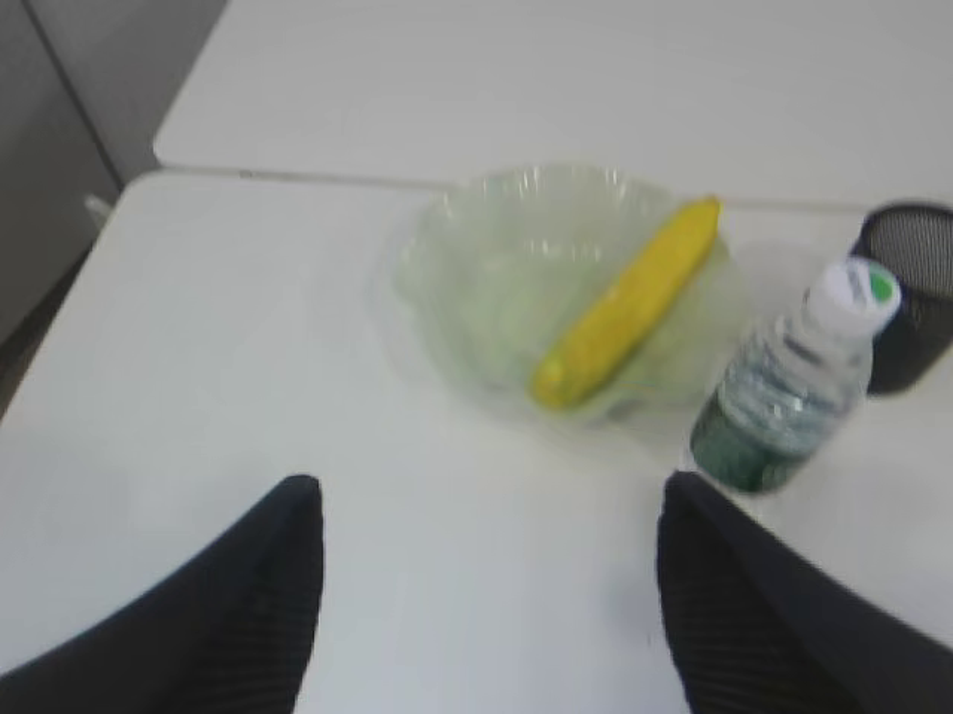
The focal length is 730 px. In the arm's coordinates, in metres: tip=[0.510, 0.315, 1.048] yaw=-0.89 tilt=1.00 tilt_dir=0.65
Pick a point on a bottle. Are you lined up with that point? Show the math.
Bottle: at (795, 380)
Going straight down, the gripper lands: below the image
Offset right in the image ≈ 0.150 m
Offset up in the image ≈ 0.136 m
Image right, in the arm's axes = (cos(yaw), sin(yaw)) = (cos(-0.89), sin(-0.89)) = (0.629, -0.777)
Image up, in the arm's axes = (-sin(yaw), cos(yaw)) = (0.777, 0.629)
Move = offset right × image right + offset up × image up = 0.150 × (0.629, -0.777) + 0.136 × (0.777, 0.629) = (0.200, -0.031) m
New position = tip + move = (0.510, 0.315) + (0.200, -0.031) = (0.710, 0.284) m
Distance to move = √(0.200² + (-0.031)²) = 0.202 m
Lined up (within 0.02 m)? 0.202 ≥ 0.02, so no
